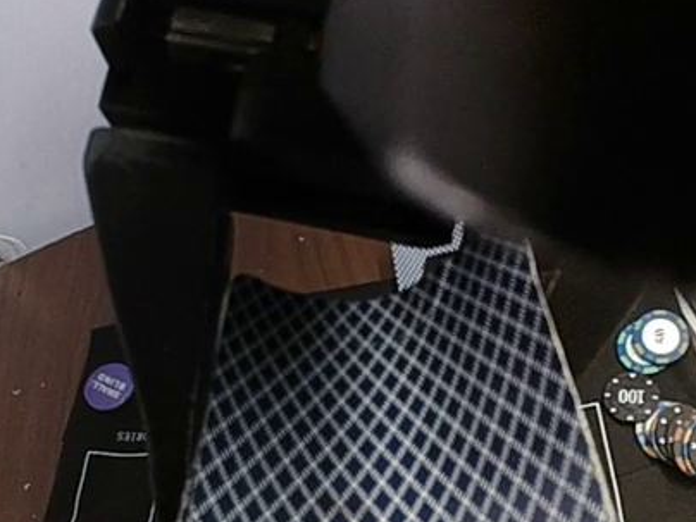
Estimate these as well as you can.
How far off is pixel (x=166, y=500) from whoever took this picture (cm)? Its depth is about 9.0 centimetres.
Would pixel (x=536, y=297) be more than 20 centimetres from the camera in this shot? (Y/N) N.
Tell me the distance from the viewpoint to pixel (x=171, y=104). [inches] It's about 3.5 inches away.
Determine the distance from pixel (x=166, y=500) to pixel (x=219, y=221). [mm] About 49 millimetres.
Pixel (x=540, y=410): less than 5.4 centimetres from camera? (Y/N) N.
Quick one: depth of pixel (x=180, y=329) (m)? I'd estimate 0.082 metres.
